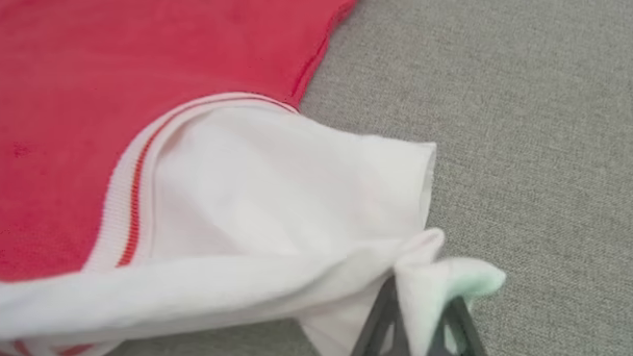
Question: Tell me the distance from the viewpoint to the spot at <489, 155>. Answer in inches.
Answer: 7.4 inches.

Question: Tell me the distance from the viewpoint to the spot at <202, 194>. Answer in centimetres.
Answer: 14.6 centimetres.

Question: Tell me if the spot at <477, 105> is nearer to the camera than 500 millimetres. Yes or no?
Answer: Yes.

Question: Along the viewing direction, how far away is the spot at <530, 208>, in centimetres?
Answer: 17.3 centimetres.

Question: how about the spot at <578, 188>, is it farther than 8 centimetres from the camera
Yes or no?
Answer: Yes.

